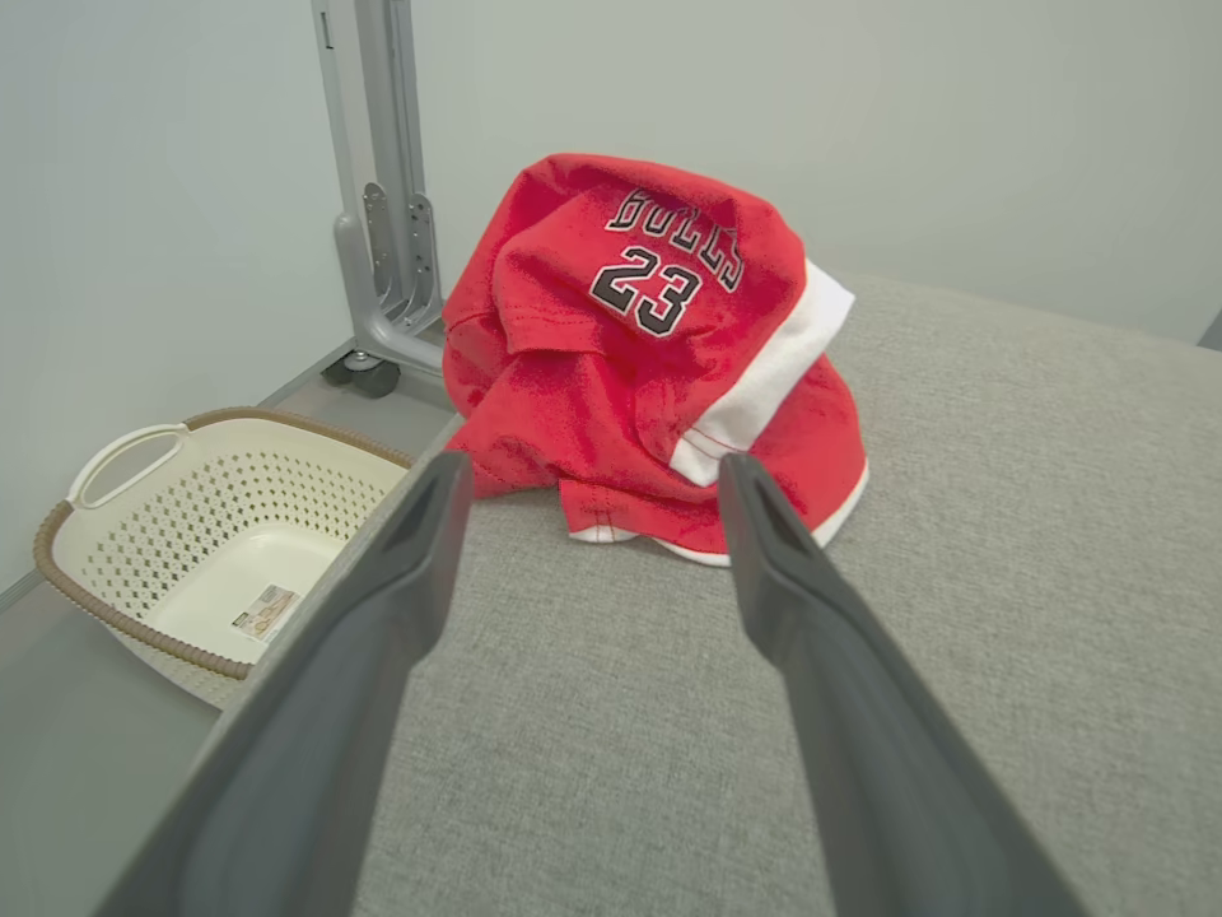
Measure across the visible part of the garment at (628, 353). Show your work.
True size ≈ 17.3 cm
Endpoints: (446, 321), (850, 393)
Size in pixels = √((850 - 446)² + (393 - 321)²) = 410 px
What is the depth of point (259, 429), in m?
0.618
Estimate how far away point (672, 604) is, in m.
0.217
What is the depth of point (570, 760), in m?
0.182
